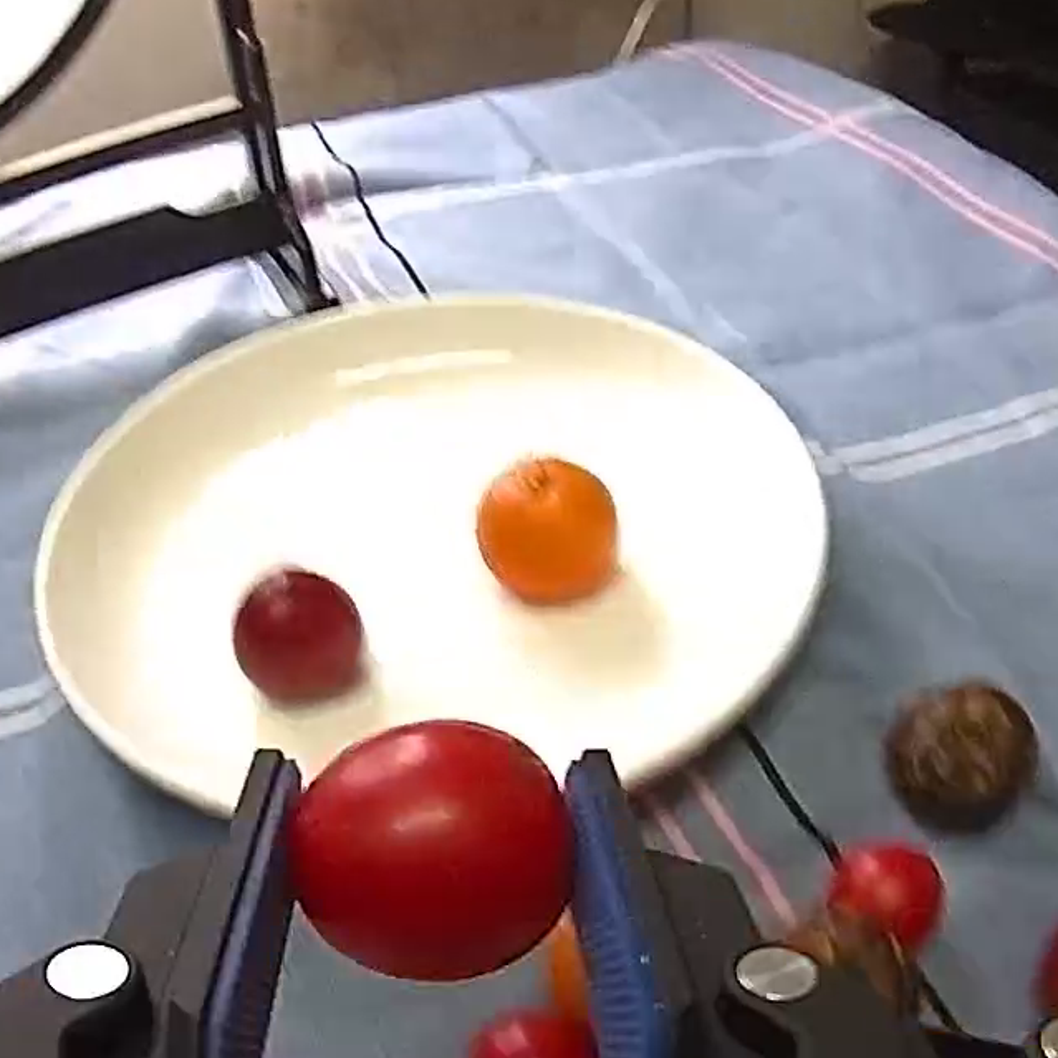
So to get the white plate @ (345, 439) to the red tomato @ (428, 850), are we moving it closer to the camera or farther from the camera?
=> closer
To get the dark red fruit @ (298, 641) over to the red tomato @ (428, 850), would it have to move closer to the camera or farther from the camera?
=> closer
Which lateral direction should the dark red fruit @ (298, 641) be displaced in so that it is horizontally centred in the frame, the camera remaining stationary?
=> right
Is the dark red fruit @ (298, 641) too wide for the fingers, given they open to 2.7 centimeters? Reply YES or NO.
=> YES
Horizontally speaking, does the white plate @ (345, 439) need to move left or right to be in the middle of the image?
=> right
